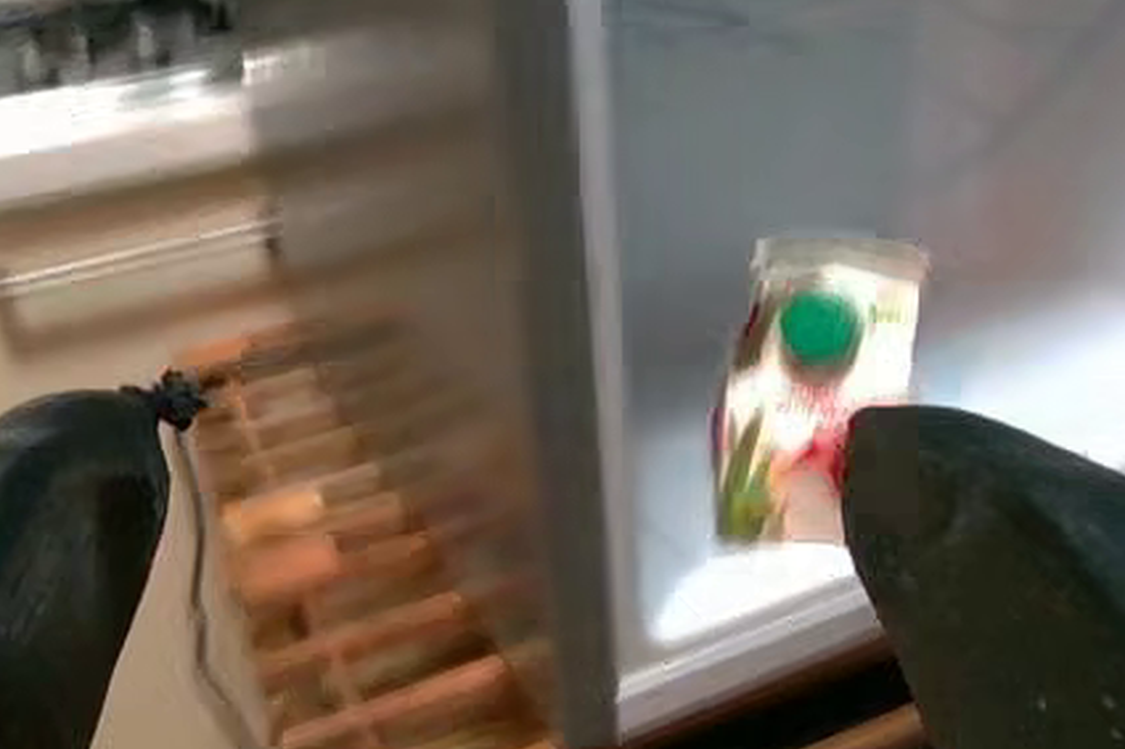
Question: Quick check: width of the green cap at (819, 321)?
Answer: Maybe 28 millimeters.

